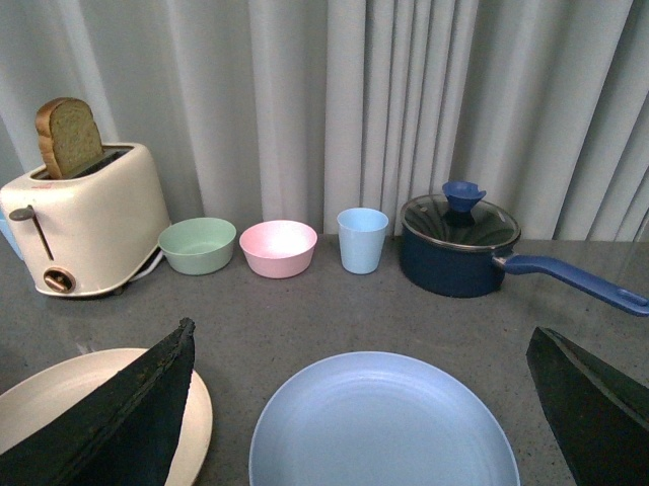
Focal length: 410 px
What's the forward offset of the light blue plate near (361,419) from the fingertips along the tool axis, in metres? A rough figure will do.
0.18 m

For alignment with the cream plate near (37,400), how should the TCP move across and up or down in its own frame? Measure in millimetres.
Left: 287 mm and down: 251 mm

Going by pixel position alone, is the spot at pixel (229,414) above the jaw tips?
No

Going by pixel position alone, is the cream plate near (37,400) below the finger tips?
Yes

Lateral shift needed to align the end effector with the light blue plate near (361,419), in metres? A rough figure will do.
Right: 0.03 m

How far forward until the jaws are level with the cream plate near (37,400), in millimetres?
183 mm

